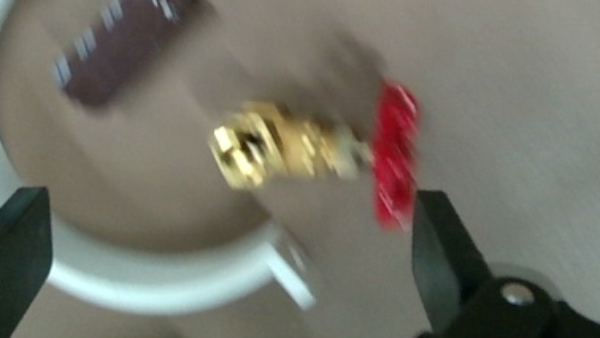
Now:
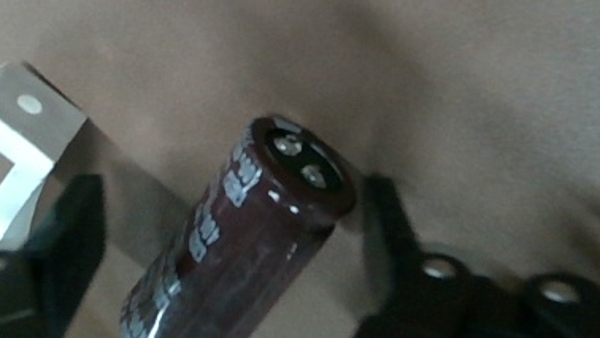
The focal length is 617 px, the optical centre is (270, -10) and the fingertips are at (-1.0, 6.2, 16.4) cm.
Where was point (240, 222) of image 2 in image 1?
[135, 7]
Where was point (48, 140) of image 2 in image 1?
out of view
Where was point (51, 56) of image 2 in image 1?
out of view
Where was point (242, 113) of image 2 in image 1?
out of view
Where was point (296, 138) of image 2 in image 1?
out of view
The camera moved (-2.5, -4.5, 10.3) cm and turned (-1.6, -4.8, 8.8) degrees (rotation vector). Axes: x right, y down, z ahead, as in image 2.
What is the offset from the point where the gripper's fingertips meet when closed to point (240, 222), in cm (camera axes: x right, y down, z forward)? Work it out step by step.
Match in image 1: (135, 7)
Lens distortion: small
Without the rotation = (135, 7) rotated by (1.6, 4.8, -8.8) degrees = (191, 6)
Parallax in y = 6 - 222 = -216 px
Pixels from centre = 6 - (-10) = 16 px
Depth = (focal length · move down - pixels from centre · move ahead) / parallax = (617 · (-4.5) - 16 · 10.3) / (-216) = (-2776.5 - 164.8) / (-216) = -2941.3 / (-216) = 13.6 cm
Right of the camera = (x - centre x) · depth / focal length = (240 - 270) · 13.6 / 617 = -0.7 cm
Down from the camera = (y - centre y) · depth / focal length = (222 - (-10)) · 13.6 / 617 = 5.1 cm
From the fingertips = (right, down, depth) - fingertips = (-0.7, 5.1, 13.6) - (-1.0, 6.2, 16.4) = (0.3, -1.1, -2.8) cm
Between the fingers? maybe
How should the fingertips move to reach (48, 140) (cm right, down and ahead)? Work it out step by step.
Match in image 1: out of view, so can't triangulate
Depth ≈ 14.6 cm
Right of the camera = (x - centre x) · depth / focal length = (48 - 270) · 14.6 / 617 = -5.3 cm
Down from the camera = (y - centre y) · depth / focal length = (140 - (-10)) · 14.6 / 617 = 3.5 cm
From the fingertips = (right, down, depth) - fingertips = (-5.3, 3.5, 14.6) - (-1.0, 6.2, 16.4) = (-4.3, -2.7, -1.8) cm
Between the fingers? no
